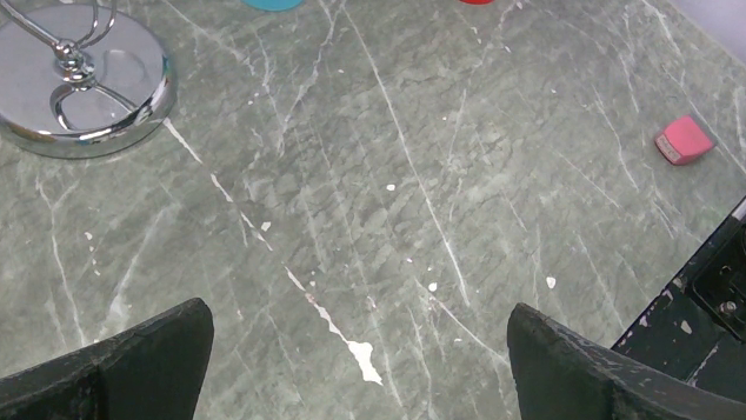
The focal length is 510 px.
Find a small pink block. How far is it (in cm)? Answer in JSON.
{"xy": [683, 141], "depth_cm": 51.2}
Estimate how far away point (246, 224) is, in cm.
40.1
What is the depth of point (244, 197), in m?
0.41
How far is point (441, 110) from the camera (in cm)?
48.7
